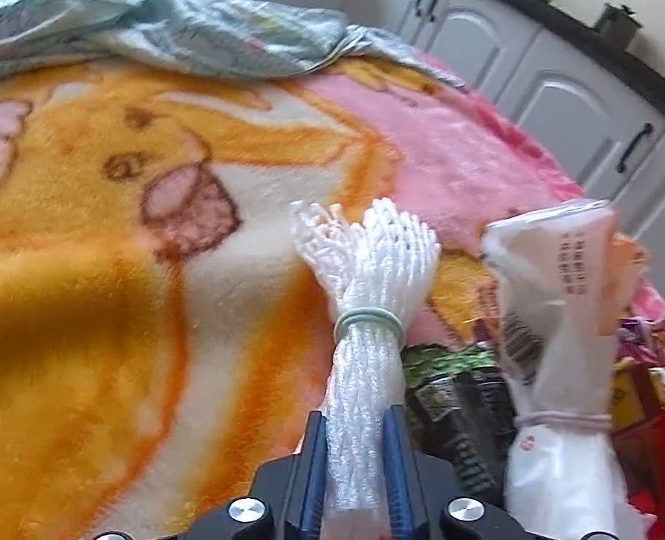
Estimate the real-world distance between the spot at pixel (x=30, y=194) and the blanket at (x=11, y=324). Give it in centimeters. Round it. About 8 centimeters
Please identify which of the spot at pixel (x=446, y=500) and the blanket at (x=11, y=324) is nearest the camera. The spot at pixel (x=446, y=500)
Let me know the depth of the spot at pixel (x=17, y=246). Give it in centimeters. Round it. About 15 centimeters
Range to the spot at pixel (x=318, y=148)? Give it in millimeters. About 277 millimeters
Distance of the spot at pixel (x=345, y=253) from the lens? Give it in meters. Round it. About 0.17 meters
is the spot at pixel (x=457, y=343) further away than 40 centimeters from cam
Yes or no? No
